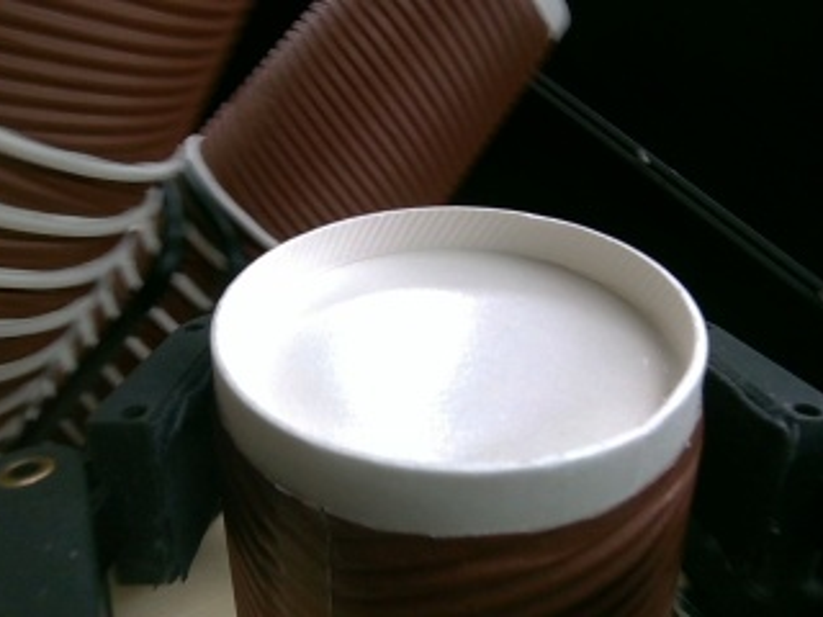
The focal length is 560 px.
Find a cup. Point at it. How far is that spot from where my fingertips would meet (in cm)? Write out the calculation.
Where the fingertips would meet: pixel (436, 340), depth ≈ 11.2 cm
Cup: pixel (459, 348), depth ≈ 8.1 cm
Ahead = object depth - fingertip depth = 8.1 - 11.2 = -3.1 cm
Right of the fingertips ≈ 0.0 cm
Down from the fingertips ≈ -0.1 cm
Total distance = sqrt(ahead^2 + right^2 + down^2) = sqrt((-3.1)^2 + 0.0^2 + (-0.1)^2) = 3.1 cm
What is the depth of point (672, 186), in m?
1.066
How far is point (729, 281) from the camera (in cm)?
102.1
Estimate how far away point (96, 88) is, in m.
0.096
